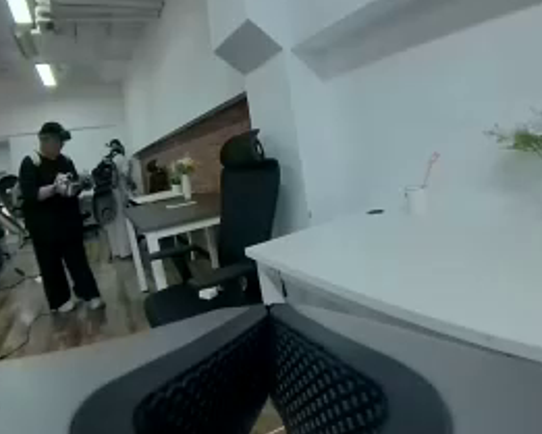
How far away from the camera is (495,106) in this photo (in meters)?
0.75

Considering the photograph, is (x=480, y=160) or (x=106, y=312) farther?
(x=106, y=312)

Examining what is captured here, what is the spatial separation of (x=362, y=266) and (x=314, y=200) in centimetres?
64.4

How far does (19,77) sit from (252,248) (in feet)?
19.33

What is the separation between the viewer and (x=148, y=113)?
3847 millimetres

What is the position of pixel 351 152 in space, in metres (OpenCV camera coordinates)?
(0.343, -0.265, 1.278)

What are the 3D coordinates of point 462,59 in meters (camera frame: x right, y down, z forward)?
(0.585, -0.454, 0.780)

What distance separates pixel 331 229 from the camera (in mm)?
1040

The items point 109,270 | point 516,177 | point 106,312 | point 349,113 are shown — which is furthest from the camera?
point 109,270

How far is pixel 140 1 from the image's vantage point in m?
2.74

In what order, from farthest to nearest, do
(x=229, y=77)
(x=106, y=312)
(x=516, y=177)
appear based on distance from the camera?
(x=106, y=312)
(x=229, y=77)
(x=516, y=177)

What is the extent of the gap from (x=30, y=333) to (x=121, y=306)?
76.9cm

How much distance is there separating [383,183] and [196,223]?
3.373ft

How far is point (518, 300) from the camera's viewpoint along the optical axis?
0.44 metres

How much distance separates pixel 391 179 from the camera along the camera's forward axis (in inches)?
44.97

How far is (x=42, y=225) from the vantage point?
2.28m

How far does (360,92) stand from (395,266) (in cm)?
77.7

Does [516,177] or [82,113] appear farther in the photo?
[82,113]

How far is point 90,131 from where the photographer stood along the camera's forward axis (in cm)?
487.3

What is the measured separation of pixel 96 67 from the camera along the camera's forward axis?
4443 millimetres

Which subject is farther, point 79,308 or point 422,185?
point 79,308

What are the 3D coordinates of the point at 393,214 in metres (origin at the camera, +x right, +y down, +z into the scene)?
(0.428, 0.001, 1.066)

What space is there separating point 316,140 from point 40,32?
11.681 ft
